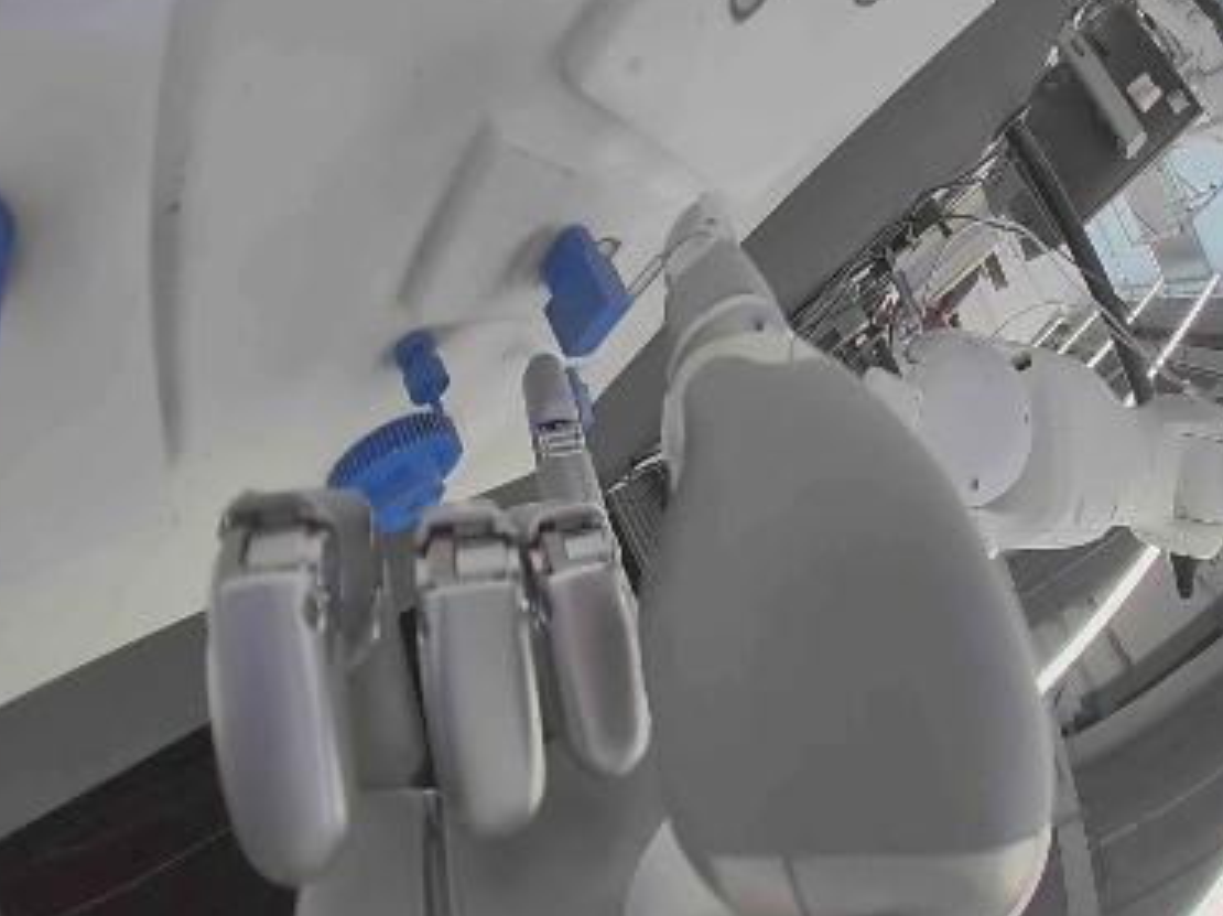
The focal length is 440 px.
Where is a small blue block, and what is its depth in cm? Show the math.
Position in the image: (586, 305)
Edges: (556, 245), (602, 337)
Size in pixels = √((602 - 556)² + (337 - 245)²) = 103 px
Real size ≈ 2.7 cm
Depth = focal length × real size / size in pixels = 440 × 2.7 / 103 = 11.5 cm
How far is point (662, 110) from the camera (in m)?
0.106
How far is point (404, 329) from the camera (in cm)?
12.0
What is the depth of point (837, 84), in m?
0.143
